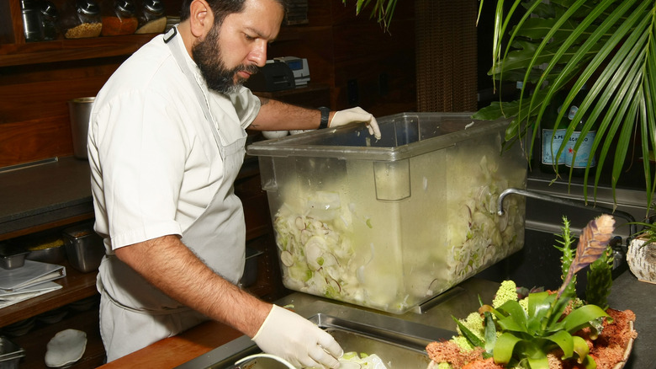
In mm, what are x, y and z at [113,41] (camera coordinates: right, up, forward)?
(-800, 531, 2332)

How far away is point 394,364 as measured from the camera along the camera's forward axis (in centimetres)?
111

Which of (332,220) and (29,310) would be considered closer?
(332,220)

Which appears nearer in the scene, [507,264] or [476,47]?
[507,264]

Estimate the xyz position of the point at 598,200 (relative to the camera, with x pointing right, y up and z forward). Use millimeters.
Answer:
(707, -43, 1639)

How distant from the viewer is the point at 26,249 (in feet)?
6.54

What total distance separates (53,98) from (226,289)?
1745mm

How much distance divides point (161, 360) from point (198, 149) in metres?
0.40

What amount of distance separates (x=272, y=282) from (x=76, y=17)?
4.09 feet

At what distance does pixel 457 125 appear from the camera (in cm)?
146

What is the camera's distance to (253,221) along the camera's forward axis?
2521mm

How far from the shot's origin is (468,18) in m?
3.47

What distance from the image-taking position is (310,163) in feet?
3.91

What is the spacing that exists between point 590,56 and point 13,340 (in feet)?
6.10

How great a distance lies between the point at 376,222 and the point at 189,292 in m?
0.34

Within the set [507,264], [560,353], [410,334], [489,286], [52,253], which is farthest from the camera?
[52,253]

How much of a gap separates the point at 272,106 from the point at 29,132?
1.16 metres

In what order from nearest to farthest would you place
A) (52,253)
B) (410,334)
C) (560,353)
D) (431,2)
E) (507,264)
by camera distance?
(560,353) → (410,334) → (507,264) → (52,253) → (431,2)

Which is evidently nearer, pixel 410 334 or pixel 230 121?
pixel 410 334

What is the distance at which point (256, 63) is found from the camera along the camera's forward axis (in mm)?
1290

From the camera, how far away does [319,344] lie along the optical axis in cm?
103

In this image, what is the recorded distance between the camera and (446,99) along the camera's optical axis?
346cm

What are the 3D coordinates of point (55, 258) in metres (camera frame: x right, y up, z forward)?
(-0.90, -0.24, 2.07)
